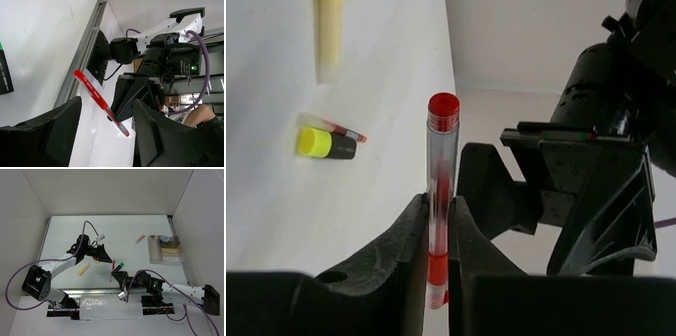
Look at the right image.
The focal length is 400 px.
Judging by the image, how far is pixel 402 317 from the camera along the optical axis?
0.223 ft

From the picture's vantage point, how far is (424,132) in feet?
2.582

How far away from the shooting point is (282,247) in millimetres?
373

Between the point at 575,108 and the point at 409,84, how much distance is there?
0.407 metres

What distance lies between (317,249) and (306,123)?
150 millimetres

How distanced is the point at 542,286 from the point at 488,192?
0.217 meters

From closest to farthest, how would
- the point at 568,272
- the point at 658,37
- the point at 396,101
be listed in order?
the point at 568,272 < the point at 658,37 < the point at 396,101

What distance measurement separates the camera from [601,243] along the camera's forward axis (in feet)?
0.700

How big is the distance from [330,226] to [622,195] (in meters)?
0.344

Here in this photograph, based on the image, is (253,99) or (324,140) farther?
(324,140)

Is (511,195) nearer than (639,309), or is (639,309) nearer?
(639,309)

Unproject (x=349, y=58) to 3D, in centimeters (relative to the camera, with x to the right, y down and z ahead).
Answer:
(-11.1, -11.9, 42.7)

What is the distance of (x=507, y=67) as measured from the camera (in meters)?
0.944

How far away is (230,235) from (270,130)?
0.087 metres

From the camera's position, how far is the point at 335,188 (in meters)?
0.459

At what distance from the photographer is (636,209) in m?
0.233

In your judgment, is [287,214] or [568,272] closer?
[568,272]

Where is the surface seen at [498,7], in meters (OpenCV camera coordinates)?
(0.097, -0.329, 0.798)

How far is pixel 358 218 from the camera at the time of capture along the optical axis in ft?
1.763

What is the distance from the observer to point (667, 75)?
265 mm

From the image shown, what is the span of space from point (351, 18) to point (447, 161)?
0.347m

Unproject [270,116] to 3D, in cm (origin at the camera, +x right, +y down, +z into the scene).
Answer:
(-14.7, -4.2, 32.0)

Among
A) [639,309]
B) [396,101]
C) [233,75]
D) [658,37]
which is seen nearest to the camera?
[639,309]
